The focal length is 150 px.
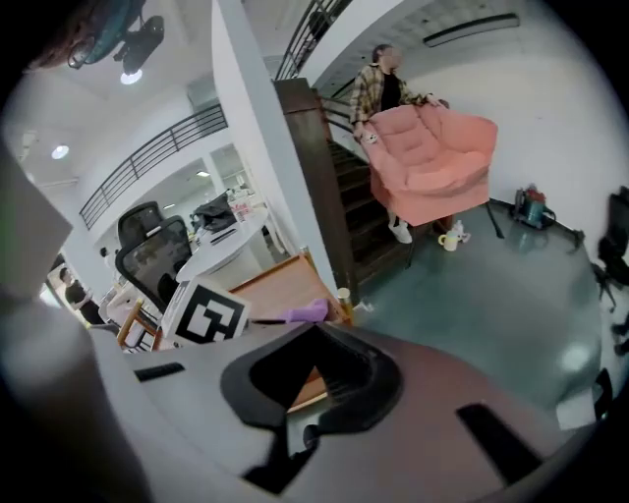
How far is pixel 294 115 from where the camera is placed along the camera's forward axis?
16.71 inches

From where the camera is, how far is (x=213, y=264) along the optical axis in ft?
1.51

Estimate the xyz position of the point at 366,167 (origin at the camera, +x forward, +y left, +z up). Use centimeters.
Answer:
(165.8, -61.4, 102.0)

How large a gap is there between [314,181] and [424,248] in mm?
1240

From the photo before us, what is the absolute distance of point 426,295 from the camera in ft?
2.85

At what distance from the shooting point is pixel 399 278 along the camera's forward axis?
1060 mm

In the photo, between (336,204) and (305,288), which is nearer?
(305,288)

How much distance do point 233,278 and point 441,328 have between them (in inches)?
44.74

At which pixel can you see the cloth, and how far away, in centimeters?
(310, 312), 24.3 centimeters

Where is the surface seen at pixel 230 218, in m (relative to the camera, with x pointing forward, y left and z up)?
(0.975, 0.620, 0.225)

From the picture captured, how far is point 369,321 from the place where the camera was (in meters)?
0.87

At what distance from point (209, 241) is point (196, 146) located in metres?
3.87

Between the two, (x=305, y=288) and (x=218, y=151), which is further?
(x=218, y=151)

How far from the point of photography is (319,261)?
710 millimetres

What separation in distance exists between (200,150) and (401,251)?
4.63 meters

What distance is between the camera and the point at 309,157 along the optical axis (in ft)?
1.67

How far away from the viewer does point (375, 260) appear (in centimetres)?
110.3

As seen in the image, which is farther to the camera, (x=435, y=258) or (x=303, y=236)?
(x=435, y=258)

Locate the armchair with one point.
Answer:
(432, 163)
